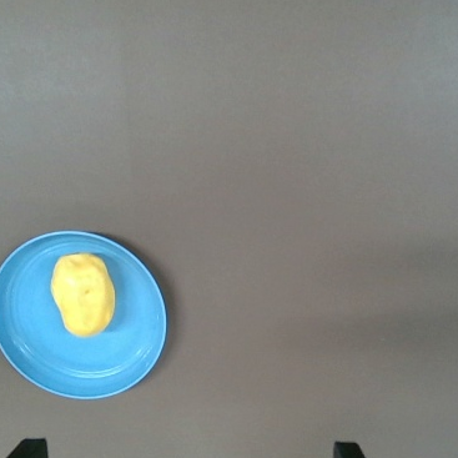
**Question:** If a camera held a short fixed distance away must tile images to capture a whole object, which of the blue plate near (x=95, y=367) or the yellow potato would need fewer tiles?
1) the yellow potato
2) the blue plate
**Answer:** 1) the yellow potato

**Question:** Suppose the blue plate near (x=95, y=367) gets nudged to the right in the picture; would it end up more centred?
1) no
2) yes
**Answer:** 2) yes

